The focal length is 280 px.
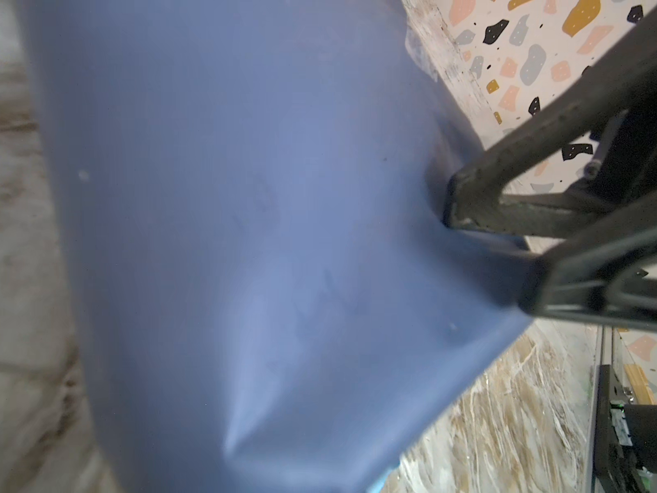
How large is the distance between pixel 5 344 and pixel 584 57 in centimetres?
78.4

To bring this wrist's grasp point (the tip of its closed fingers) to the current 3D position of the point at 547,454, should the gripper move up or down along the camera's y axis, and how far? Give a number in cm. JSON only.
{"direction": "down", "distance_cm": 10.4}

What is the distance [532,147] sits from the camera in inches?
2.96

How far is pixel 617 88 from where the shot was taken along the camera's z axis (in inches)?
2.85

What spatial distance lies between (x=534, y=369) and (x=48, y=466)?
351mm

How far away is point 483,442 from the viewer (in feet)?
0.617

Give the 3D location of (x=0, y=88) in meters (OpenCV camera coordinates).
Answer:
(-0.112, -0.051, 0.085)

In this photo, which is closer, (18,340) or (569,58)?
(18,340)

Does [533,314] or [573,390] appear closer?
[533,314]

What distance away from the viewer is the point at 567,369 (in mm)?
336

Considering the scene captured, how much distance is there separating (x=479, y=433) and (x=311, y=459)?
207 millimetres

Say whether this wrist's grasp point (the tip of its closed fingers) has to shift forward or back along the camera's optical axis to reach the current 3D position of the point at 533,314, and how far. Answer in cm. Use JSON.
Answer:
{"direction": "back", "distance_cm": 2.9}

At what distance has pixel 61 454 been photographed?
65 mm

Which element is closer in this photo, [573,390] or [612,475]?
[612,475]

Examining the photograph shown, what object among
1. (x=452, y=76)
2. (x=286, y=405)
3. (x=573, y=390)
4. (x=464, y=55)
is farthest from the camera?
(x=464, y=55)

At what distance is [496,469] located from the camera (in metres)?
0.187

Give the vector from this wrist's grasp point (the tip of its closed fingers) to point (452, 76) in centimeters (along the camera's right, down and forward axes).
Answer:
(20.6, -31.0, 39.0)

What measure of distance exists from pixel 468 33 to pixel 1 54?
0.767m

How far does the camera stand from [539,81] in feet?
1.917

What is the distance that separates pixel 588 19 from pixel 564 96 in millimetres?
672

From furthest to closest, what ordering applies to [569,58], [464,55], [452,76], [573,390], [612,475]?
[464,55], [569,58], [452,76], [573,390], [612,475]

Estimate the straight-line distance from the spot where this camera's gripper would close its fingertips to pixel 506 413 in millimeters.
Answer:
205

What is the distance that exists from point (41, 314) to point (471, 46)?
797 millimetres

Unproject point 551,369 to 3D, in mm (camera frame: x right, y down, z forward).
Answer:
(230, 120, 306)

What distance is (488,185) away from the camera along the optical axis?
78 mm

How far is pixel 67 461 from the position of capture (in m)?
0.065

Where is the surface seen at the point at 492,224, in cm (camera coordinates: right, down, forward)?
(4.7, -0.6, 8.6)
